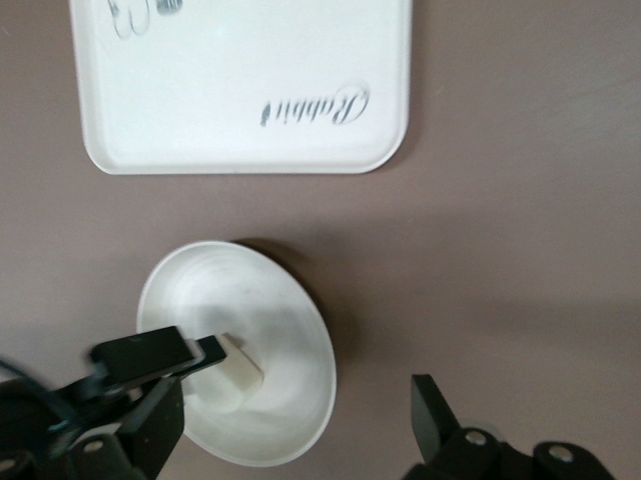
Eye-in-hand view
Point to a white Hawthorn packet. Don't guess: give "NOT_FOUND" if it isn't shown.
NOT_FOUND
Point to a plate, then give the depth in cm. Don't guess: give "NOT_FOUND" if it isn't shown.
(291, 341), 31 cm
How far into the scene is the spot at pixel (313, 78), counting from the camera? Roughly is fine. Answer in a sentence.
The distance from the camera to the spot at pixel (313, 78) is 27 cm.
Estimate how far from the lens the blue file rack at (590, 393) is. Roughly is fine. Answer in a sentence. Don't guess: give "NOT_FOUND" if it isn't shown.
NOT_FOUND
